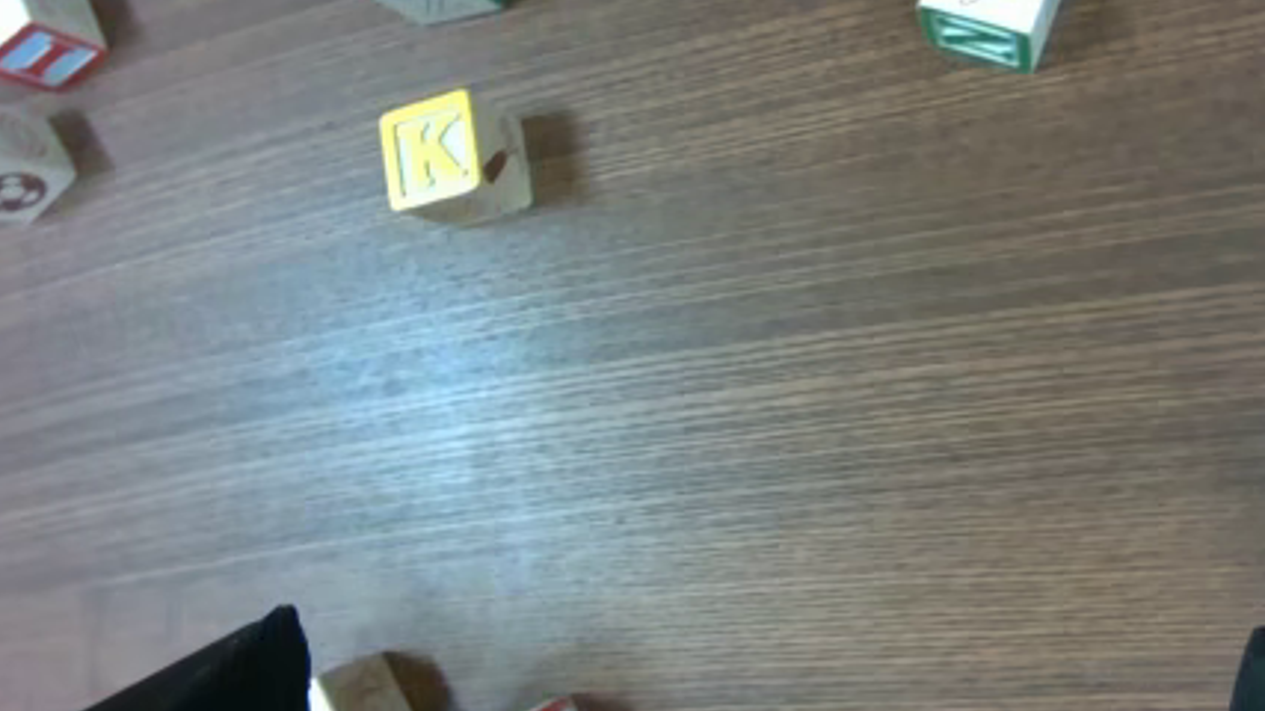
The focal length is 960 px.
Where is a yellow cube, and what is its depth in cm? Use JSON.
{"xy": [454, 143], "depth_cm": 26.9}
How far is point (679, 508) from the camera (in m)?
0.275
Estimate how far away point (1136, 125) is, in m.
0.250
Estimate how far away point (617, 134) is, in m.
0.289
